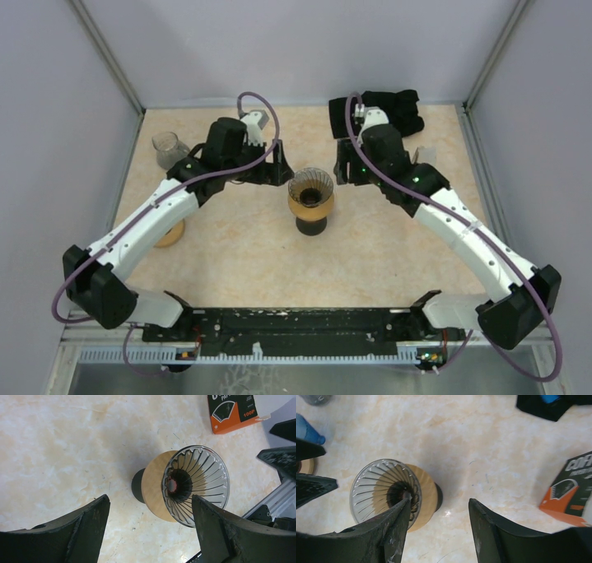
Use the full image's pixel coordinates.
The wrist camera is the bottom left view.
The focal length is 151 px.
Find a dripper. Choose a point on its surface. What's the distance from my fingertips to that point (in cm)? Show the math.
Where the fingertips would meet: pixel (150, 498), depth ≈ 14.9 cm
Dripper: pixel (149, 497), depth ≈ 23.5 cm
Ahead = object depth - fingertip depth = 23.5 - 14.9 = 8.6 cm
Right of the fingertips ≈ -0.1 cm
Down from the fingertips ≈ 1.0 cm
Total distance = sqrt(ahead^2 + right^2 + down^2) = sqrt(8.6^2 + (-0.1)^2 + 1.0^2) = 8.7 cm
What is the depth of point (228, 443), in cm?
49.4
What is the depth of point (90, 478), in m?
0.338
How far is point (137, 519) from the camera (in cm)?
37.5
